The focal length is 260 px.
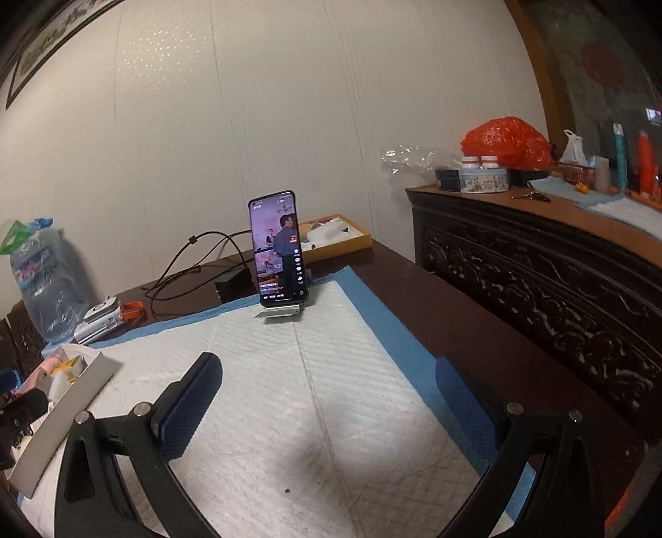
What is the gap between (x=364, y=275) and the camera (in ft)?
1.370

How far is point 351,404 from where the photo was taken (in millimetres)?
195

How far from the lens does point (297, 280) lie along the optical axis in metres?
0.351

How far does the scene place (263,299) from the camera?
361 mm

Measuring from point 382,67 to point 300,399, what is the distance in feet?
3.088

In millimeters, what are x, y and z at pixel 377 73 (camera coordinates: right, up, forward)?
(162, 685, 630)

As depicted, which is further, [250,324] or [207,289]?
[207,289]

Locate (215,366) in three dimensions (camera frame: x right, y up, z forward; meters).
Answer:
(-0.050, -0.039, 0.101)

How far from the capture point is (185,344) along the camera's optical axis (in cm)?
32.4

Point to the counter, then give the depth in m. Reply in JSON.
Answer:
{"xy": [434, 298], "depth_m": 0.311}

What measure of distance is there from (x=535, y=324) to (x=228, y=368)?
561mm

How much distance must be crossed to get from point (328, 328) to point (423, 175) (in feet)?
2.214

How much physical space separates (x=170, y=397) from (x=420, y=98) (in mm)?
988

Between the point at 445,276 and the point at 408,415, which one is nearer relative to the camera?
the point at 408,415

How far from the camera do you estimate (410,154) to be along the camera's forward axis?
2.253 ft

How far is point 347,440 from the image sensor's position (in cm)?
16.3

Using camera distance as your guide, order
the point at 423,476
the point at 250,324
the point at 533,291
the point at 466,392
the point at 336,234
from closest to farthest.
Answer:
the point at 466,392 → the point at 423,476 → the point at 250,324 → the point at 533,291 → the point at 336,234

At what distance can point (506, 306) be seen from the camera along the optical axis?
1.591ft
